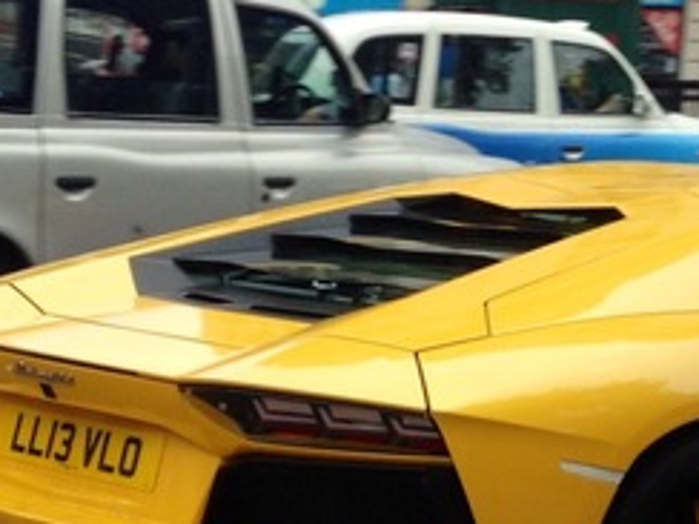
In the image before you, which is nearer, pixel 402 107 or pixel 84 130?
pixel 84 130

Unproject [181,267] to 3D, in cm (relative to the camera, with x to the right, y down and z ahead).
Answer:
(-39, 1, 390)

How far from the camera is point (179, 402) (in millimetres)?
2948

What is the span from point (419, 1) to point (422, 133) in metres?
18.9

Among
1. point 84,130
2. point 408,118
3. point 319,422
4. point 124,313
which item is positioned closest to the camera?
point 319,422

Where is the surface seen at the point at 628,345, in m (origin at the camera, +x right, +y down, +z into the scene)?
(0.54, 0.16, 3.08)

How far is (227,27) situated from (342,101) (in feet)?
2.30

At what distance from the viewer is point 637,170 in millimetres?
4402

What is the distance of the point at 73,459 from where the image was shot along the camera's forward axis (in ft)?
10.4

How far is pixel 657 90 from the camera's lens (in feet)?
59.1

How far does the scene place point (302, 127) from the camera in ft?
24.5

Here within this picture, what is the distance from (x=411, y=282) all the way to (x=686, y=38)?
2417cm

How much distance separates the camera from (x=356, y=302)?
3382mm

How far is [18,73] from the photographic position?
21.8ft

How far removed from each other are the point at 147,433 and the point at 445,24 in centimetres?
738

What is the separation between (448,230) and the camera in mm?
3959

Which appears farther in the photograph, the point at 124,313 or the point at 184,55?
the point at 184,55

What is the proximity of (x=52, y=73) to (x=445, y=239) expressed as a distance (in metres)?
3.25

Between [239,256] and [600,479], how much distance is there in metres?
1.39

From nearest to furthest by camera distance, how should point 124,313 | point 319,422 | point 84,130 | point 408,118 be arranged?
point 319,422 → point 124,313 → point 84,130 → point 408,118

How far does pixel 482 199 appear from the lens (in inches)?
163

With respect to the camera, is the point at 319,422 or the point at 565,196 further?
the point at 565,196

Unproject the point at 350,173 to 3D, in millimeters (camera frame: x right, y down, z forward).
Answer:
(10, -413, 7492)
